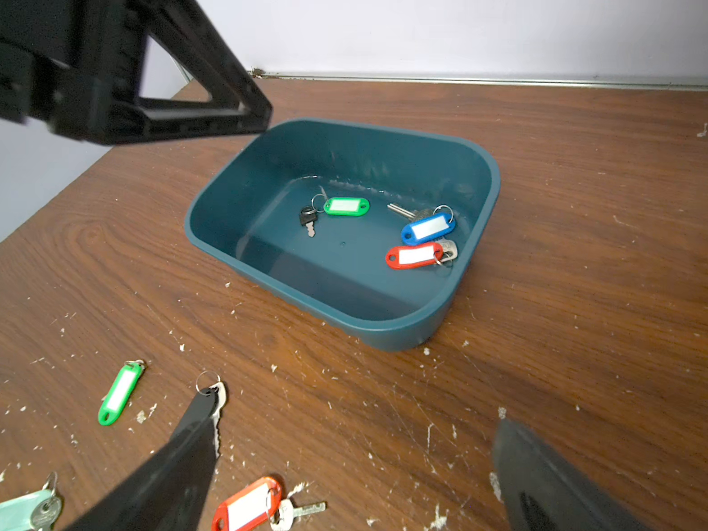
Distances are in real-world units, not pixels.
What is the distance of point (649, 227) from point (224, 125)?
0.312 metres

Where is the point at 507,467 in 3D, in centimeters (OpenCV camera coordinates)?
(4.2, 5.2, 8.5)

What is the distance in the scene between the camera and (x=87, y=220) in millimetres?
456

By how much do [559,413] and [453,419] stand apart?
6.2 cm

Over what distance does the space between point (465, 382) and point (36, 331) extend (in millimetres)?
469

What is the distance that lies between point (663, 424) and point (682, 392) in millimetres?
23

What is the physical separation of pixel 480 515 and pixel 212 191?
312 mm

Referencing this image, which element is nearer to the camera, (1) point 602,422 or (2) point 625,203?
(1) point 602,422

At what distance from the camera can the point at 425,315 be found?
0.172 meters

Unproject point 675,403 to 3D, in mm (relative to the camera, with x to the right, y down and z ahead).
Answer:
(183, 74, 181)

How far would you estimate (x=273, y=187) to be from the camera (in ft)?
1.127

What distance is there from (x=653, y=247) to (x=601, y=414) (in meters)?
0.132

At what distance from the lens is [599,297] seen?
224mm

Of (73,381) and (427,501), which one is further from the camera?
(73,381)

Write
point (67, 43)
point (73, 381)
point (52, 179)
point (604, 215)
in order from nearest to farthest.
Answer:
point (67, 43), point (604, 215), point (73, 381), point (52, 179)

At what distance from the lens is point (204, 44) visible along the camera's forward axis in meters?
0.132

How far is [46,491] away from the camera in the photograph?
22.9 centimetres

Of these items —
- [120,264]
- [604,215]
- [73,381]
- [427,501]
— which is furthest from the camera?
[120,264]

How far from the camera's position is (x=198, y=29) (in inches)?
4.95

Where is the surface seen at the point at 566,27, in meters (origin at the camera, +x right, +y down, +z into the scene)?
(0.226, -0.238, 0.337)

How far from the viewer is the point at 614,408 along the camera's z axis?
0.186m

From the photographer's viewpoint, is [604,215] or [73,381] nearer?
[604,215]

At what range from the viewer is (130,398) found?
261 millimetres
